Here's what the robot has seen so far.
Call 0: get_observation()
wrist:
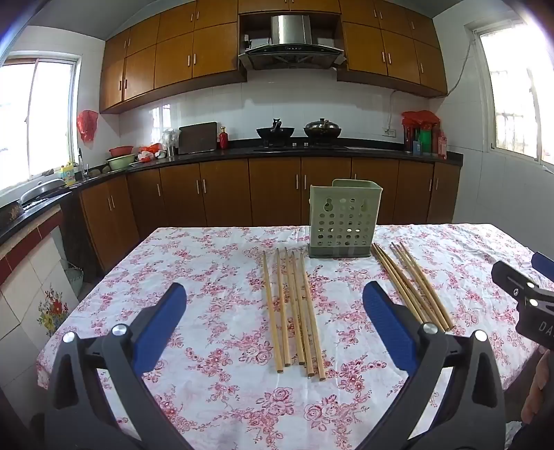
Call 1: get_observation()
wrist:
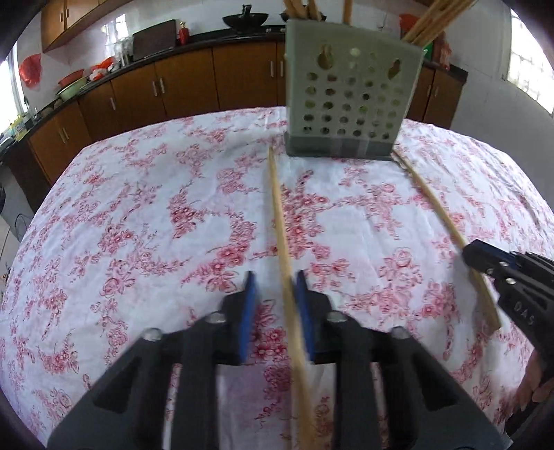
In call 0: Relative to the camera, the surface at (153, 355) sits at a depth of 7 cm.
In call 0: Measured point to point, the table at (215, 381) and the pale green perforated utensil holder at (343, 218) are 32 cm apart.
